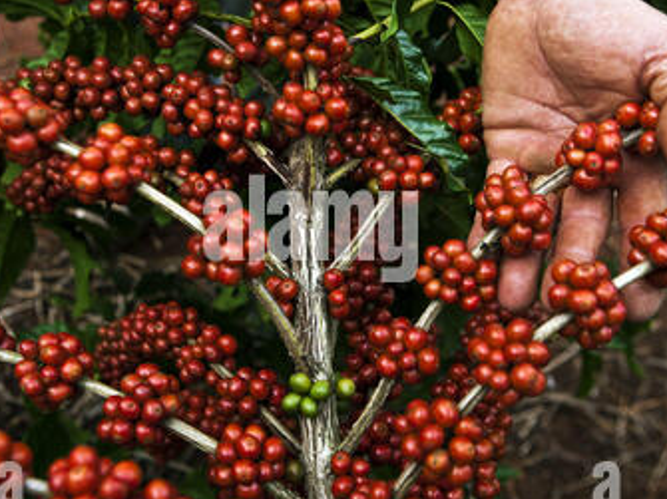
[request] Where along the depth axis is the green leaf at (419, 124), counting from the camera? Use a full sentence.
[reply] The green leaf at (419, 124) appears at a camera distance of 0.462 m.
